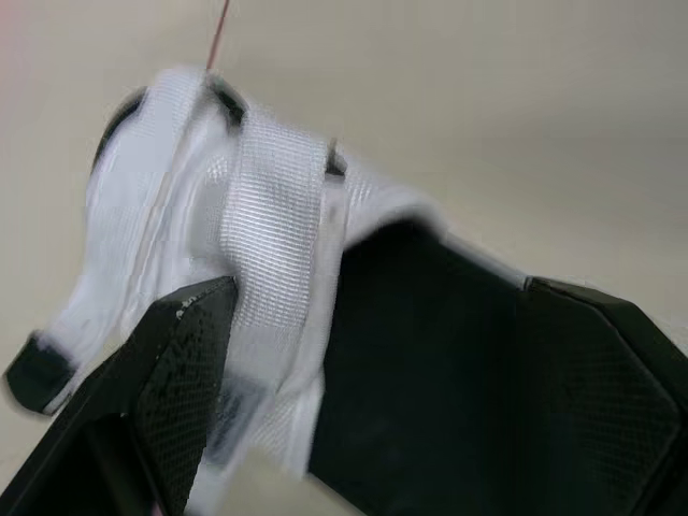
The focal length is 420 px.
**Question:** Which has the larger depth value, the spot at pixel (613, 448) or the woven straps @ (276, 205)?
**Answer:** The woven straps @ (276, 205).

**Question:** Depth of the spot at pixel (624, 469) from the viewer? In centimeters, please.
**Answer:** Approx. 6.4 centimeters.

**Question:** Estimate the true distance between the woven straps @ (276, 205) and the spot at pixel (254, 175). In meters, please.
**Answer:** Approx. 0.011 meters.

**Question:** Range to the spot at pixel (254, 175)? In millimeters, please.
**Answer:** Approx. 105 millimeters.

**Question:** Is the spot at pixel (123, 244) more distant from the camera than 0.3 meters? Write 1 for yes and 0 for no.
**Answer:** 0

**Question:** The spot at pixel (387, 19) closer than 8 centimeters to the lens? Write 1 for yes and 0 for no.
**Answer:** 0

